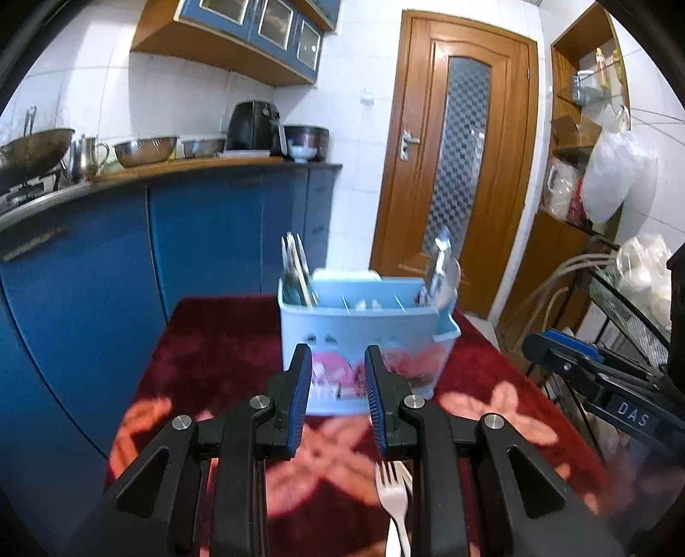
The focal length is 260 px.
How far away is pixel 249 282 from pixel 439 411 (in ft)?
3.203

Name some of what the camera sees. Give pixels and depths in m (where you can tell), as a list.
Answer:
- white plastic fork (394,501): 0.177 m
- light blue utensil caddy (364,339)
- wooden door (454,154): 1.316 m
- red floral cloth (214,343): 0.363 m

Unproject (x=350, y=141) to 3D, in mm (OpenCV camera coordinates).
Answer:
(55, -893, 1463)

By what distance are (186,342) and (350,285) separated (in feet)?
0.904

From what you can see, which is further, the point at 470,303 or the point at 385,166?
the point at 470,303

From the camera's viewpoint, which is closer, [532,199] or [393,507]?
[393,507]

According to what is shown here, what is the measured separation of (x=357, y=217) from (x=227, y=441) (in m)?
1.675

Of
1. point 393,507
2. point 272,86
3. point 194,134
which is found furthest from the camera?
point 272,86

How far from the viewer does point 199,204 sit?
0.614 meters

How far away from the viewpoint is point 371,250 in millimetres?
1711

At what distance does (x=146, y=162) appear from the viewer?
0.518 metres

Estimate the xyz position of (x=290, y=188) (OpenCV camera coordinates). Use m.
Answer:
(-0.225, -0.425, 1.082)

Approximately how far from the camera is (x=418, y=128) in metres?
1.306

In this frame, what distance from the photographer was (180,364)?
30.9 centimetres

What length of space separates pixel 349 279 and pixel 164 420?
0.898 ft

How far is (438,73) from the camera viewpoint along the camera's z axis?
1113 mm

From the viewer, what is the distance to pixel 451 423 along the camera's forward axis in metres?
0.069

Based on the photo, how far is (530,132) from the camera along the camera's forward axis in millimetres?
1070
